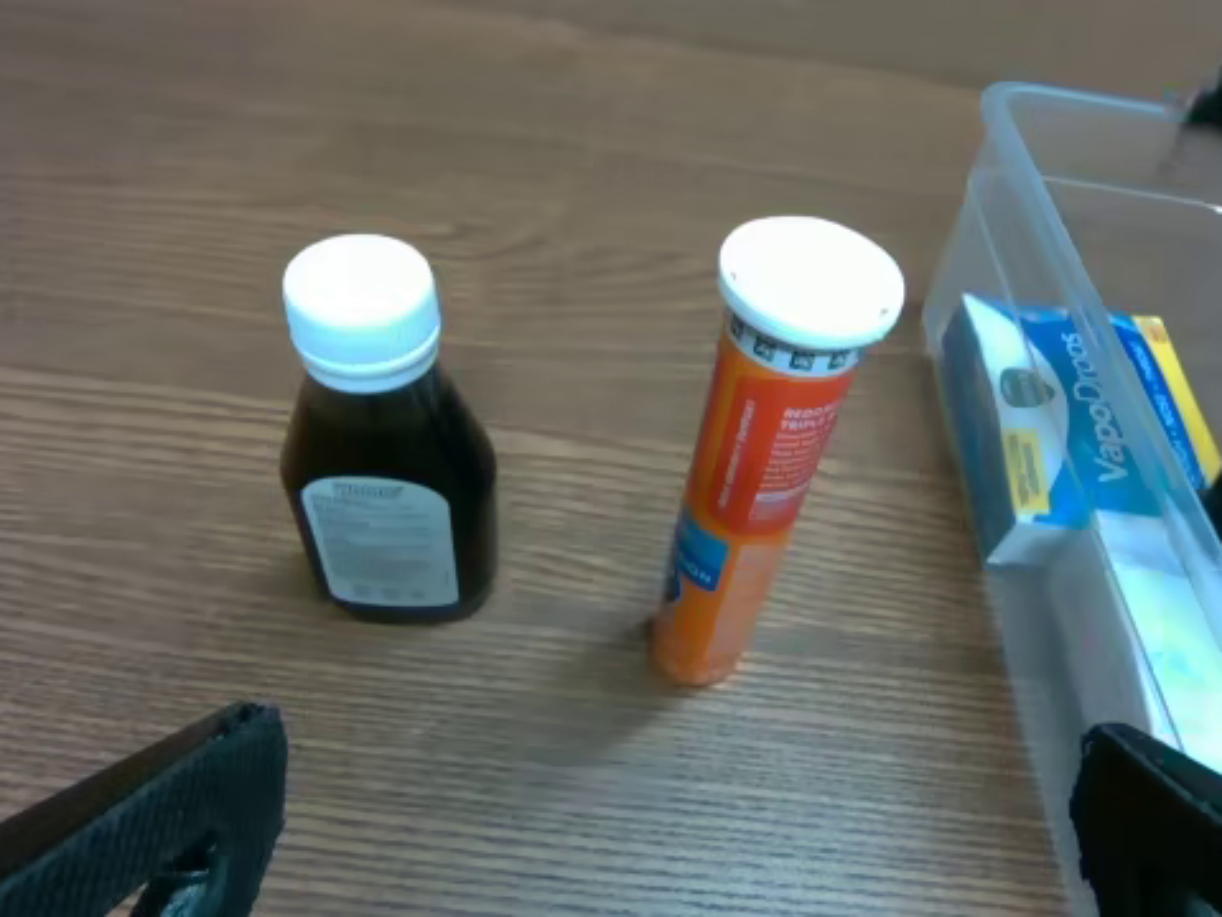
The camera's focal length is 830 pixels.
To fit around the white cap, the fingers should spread 2.9 centimetres.
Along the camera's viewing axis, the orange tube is 16.6 centimetres out.
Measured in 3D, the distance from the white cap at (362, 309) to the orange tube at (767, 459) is 8.5 centimetres.
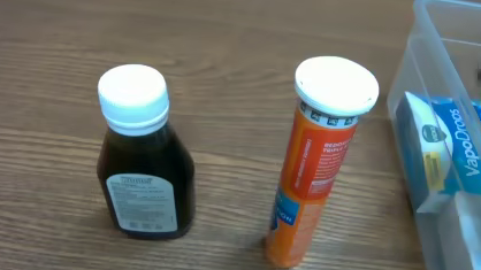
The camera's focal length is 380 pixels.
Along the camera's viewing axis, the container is 31.0 centimetres out.
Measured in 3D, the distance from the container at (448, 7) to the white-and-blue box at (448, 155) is 13.5 centimetres.
